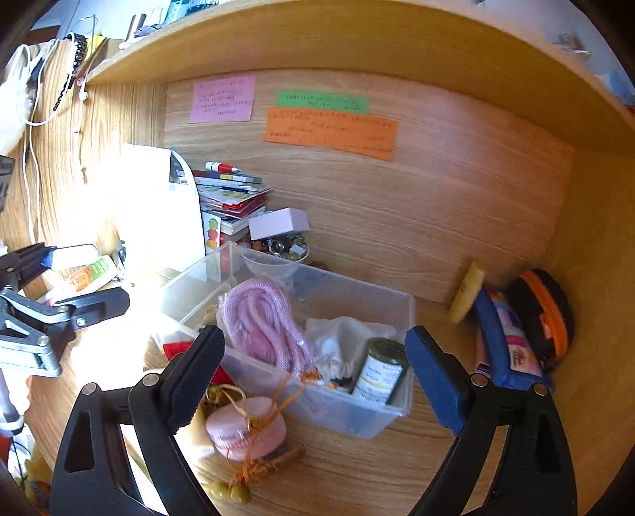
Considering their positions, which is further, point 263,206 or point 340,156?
point 263,206

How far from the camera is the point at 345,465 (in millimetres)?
160

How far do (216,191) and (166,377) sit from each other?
308 mm

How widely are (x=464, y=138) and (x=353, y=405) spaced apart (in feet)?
1.173

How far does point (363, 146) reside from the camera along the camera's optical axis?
32.6 cm

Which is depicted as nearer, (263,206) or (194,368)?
(194,368)

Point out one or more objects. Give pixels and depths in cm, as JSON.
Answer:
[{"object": "pink tin", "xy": [243, 430], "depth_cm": 13.3}]

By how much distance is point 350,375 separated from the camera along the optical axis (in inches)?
8.10

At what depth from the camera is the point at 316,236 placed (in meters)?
0.414

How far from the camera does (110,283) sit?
314 millimetres

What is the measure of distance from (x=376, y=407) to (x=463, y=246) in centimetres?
30.1

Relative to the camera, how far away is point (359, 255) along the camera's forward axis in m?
0.405

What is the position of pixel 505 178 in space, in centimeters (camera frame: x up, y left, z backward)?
(12.9, -28.6, -26.7)

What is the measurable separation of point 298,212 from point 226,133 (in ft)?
0.676

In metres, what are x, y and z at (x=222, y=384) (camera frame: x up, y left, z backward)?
(-0.106, 0.080, -0.186)

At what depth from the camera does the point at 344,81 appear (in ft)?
0.933

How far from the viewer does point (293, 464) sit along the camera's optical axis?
0.158 metres

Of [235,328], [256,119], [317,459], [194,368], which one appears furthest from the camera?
[256,119]
